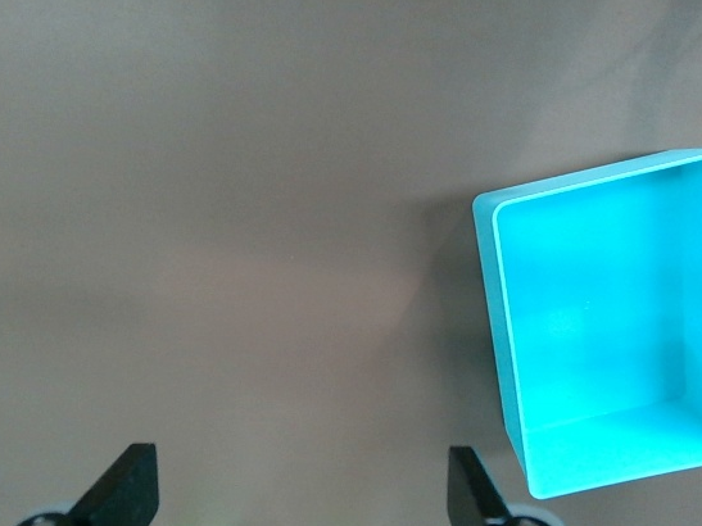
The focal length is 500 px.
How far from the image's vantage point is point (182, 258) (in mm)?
529

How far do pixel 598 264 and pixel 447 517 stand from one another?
37.3 cm

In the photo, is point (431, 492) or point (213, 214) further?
point (431, 492)

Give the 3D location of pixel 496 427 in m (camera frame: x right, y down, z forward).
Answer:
(0.178, 0.203, 0.606)

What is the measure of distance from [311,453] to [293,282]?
0.222 metres

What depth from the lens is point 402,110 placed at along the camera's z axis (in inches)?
19.64

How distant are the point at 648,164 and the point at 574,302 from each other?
6.77 inches

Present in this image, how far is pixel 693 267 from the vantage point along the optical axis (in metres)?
0.548

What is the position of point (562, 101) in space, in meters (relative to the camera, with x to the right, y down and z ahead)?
(0.212, -0.161, 0.504)

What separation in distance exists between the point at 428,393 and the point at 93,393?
1.294 feet

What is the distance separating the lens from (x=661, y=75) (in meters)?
0.501

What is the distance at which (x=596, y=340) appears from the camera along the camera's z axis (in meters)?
0.577

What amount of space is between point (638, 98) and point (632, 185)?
0.087 m

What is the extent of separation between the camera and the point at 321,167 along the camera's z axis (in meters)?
0.510

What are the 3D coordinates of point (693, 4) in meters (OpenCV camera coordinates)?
(0.327, -0.247, 0.485)

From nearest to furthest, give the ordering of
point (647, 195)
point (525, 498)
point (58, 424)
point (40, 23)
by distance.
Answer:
point (40, 23) → point (647, 195) → point (58, 424) → point (525, 498)

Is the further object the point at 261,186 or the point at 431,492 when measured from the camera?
the point at 431,492

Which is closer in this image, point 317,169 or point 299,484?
point 317,169

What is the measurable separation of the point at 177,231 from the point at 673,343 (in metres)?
0.579

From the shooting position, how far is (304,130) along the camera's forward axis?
499 mm

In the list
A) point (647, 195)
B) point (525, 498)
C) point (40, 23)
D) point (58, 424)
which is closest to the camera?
point (40, 23)

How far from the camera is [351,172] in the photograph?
1.684ft

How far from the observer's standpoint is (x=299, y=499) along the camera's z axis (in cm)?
62.3
